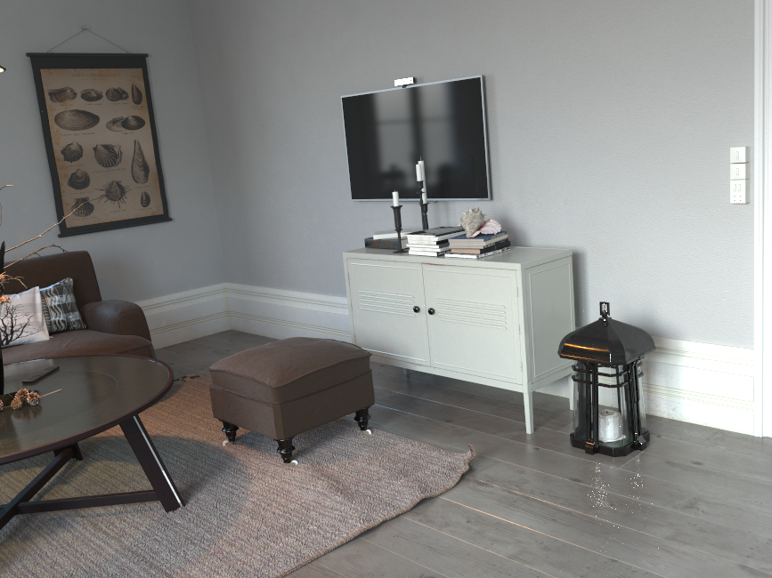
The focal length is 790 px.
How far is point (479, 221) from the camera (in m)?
3.570
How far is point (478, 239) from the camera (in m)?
3.629
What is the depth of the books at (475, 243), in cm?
364.8
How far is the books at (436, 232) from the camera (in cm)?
380.3
